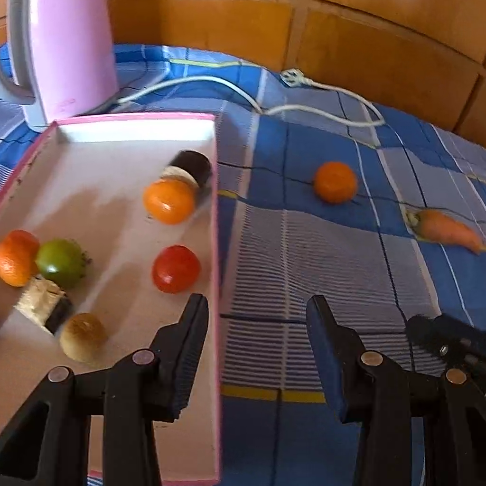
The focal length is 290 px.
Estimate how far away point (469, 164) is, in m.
0.403
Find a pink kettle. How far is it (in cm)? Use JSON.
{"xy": [68, 32], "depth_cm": 21.6}
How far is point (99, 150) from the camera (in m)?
0.264
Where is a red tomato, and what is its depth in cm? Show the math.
Pixel: (175, 268)
Endpoints: (157, 255), (193, 285)
Size in pixels = √((193 - 157)² + (285 - 255)²) = 47 px
Real size ≈ 2.8 cm
Depth = focal length × real size / size in pixels = 290 × 2.8 / 47 = 17.3 cm
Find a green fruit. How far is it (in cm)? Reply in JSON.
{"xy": [61, 262], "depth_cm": 14.8}
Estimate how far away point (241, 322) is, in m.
0.173
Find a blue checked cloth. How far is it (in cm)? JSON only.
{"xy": [291, 254], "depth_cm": 21.8}
